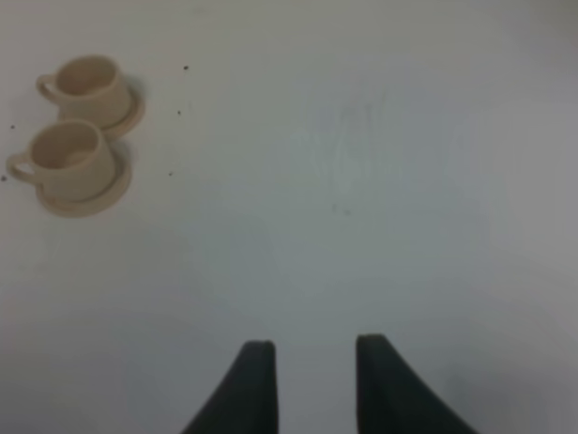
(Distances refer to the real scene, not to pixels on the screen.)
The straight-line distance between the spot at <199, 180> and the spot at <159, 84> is 122 millimeters.
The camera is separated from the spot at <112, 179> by 451 millimeters.
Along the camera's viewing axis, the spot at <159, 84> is 521 millimeters out.
